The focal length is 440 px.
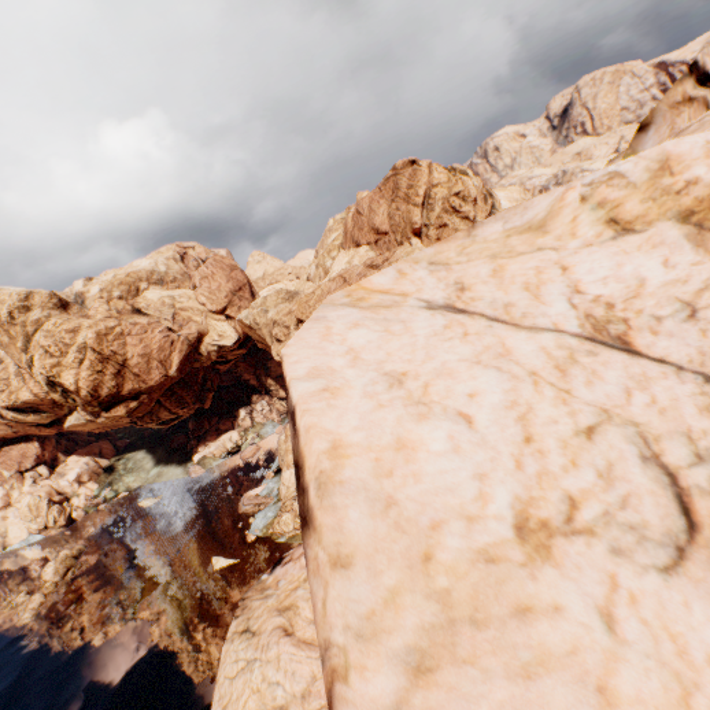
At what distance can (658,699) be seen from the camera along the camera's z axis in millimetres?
3592

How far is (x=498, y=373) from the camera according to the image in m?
6.11

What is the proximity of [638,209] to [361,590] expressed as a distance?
8083 mm

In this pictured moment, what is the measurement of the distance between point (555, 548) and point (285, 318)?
209ft

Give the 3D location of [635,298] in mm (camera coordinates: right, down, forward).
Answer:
(4510, -893, 7492)

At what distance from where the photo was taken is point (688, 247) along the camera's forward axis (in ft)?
26.2

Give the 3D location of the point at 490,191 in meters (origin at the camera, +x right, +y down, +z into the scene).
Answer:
(19.89, -24.21, 68.73)

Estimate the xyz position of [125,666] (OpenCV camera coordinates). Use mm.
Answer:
(-22426, 30441, 39502)

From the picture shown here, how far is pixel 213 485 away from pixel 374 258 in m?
47.9

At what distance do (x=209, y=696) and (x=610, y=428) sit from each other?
137 ft

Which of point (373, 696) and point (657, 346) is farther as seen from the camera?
point (657, 346)

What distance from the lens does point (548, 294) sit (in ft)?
25.6

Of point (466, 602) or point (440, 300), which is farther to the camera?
point (440, 300)

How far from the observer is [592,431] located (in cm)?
566

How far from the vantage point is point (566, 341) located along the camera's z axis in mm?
6691

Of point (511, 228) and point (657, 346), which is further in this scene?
point (511, 228)

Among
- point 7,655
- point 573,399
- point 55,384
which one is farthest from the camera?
point 55,384

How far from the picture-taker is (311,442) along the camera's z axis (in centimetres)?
518

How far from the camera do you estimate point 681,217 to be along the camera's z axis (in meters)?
8.06

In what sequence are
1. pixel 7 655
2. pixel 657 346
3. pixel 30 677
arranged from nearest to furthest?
1. pixel 657 346
2. pixel 30 677
3. pixel 7 655

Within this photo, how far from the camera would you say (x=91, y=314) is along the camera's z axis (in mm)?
73212

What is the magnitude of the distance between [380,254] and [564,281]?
63765mm

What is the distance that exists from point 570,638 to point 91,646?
2292 inches
